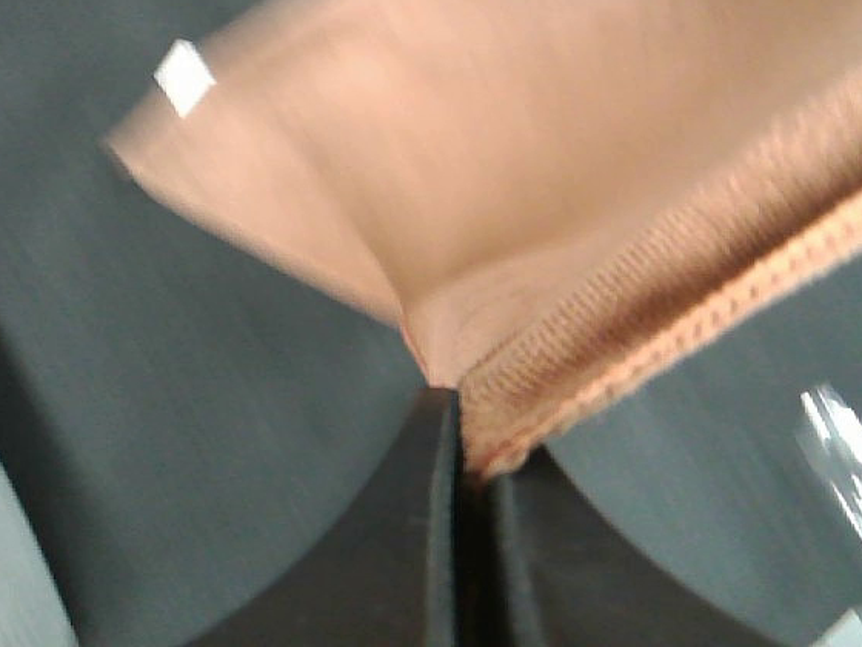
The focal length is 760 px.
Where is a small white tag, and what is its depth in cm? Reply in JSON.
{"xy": [183, 79], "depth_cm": 44.6}
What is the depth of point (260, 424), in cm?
41.3
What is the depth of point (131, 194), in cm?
43.3
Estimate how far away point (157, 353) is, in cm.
41.5
